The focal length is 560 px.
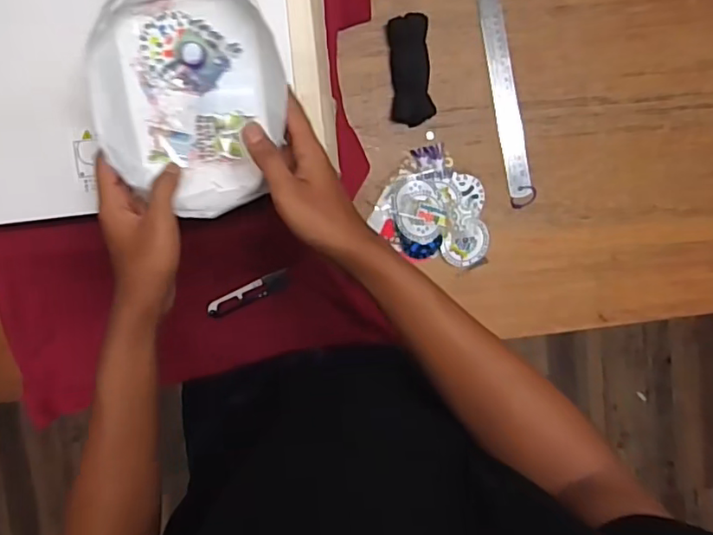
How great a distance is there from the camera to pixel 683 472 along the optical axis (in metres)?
1.725

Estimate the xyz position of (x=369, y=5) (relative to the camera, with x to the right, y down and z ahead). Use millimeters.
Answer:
(14, -329, 701)

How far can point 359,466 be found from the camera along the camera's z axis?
0.517 metres

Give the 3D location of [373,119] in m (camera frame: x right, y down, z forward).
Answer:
(0.019, -0.192, 0.726)

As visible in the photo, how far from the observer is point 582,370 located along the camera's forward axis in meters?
1.672

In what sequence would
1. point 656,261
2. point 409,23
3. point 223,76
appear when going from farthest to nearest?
point 656,261 → point 409,23 → point 223,76

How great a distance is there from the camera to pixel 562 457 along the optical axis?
1.317 ft

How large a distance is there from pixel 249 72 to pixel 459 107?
0.335m

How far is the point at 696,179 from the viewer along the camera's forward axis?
78.0 centimetres

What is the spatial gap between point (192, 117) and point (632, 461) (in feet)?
5.517

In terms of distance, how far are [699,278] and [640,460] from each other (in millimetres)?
1113

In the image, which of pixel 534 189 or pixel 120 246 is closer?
pixel 120 246

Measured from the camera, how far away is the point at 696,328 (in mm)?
1657

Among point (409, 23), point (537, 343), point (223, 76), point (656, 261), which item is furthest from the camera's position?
point (537, 343)

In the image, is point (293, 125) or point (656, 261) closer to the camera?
point (293, 125)

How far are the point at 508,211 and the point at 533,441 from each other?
40.2cm

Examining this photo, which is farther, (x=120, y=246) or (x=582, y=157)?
(x=582, y=157)

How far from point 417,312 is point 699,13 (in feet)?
1.983

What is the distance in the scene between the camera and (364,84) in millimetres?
720

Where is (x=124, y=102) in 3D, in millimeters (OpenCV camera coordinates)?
(-208, -148, 476)

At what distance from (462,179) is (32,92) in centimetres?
51.9

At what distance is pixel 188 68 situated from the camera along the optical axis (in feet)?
1.553

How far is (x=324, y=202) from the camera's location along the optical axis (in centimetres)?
44.5
